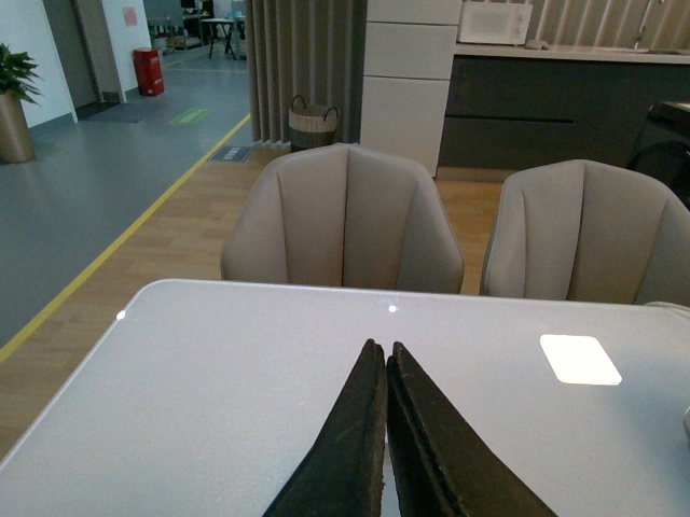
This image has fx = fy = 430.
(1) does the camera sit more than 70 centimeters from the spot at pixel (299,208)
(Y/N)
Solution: Y
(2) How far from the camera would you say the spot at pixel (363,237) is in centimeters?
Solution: 92.5 centimeters
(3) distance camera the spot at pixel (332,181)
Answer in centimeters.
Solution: 91.3 centimeters
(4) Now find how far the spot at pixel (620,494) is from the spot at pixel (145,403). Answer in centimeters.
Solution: 54.2 centimeters
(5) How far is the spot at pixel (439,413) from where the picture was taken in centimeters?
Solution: 7.5 centimeters
